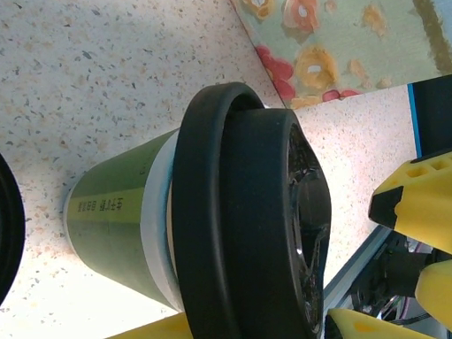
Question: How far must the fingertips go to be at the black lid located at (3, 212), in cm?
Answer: Approx. 8.9 cm

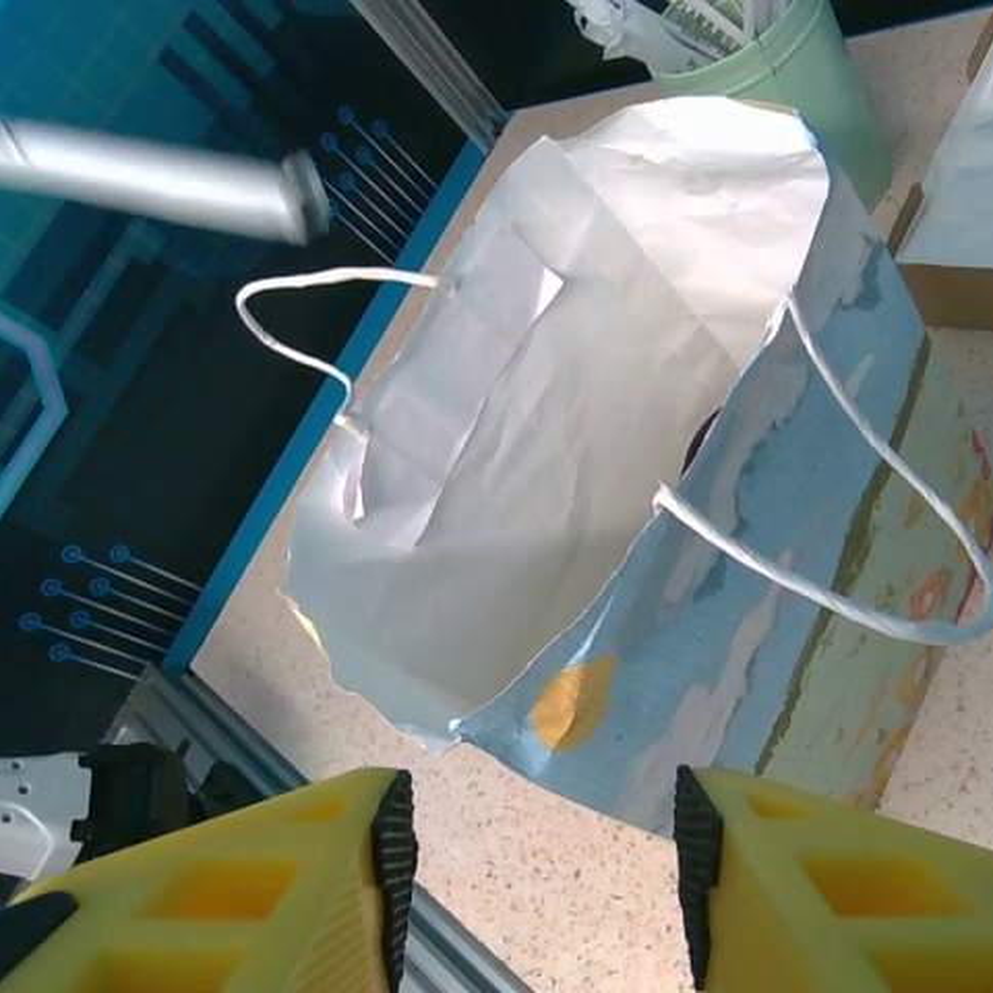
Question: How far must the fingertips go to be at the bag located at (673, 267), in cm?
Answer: Approx. 30.4 cm

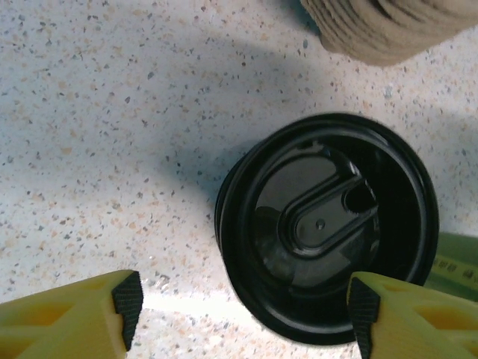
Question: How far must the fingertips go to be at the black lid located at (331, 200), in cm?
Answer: Approx. 5.7 cm

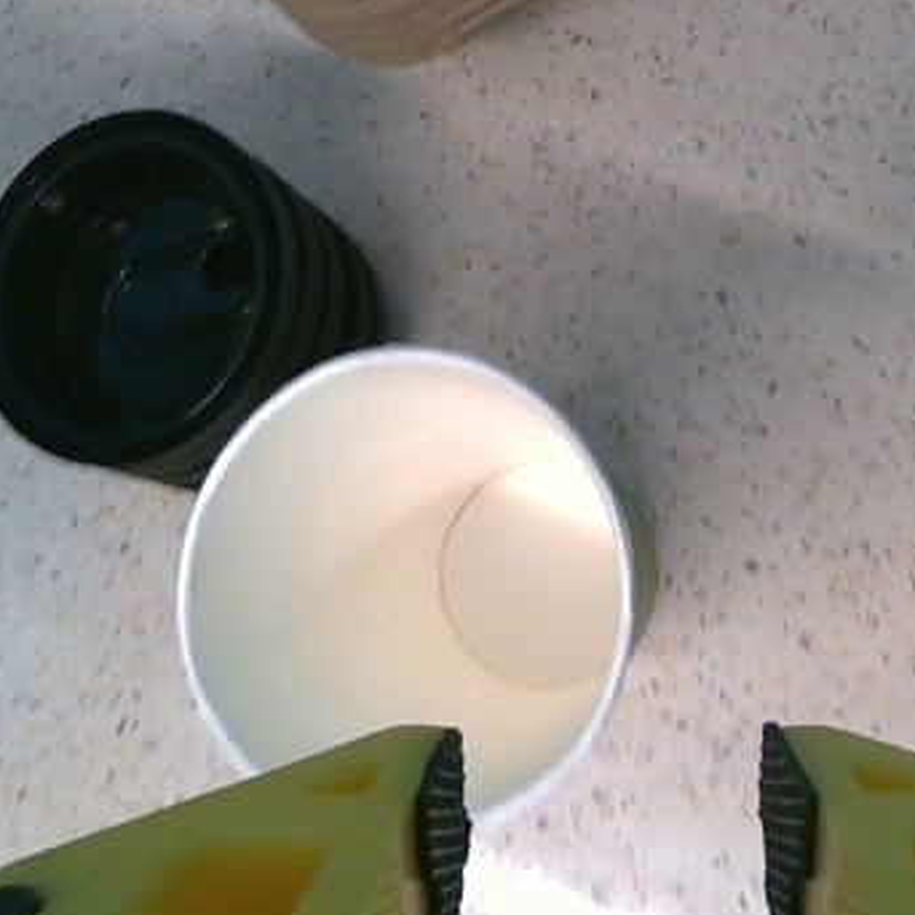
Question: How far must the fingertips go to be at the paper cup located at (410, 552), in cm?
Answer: Approx. 19.5 cm

